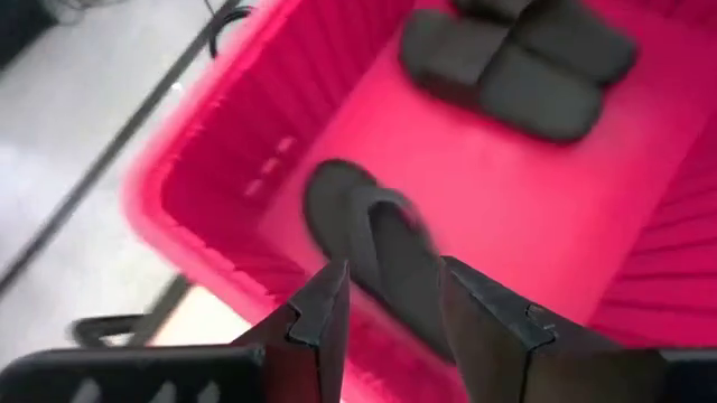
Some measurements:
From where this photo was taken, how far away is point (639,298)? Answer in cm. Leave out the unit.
33.2
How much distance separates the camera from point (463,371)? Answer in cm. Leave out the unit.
8.9
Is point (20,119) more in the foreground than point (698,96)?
Nope
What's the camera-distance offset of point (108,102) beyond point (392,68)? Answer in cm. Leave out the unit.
116.1
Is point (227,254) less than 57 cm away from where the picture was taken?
Yep
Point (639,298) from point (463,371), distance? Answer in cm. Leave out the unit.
33.9
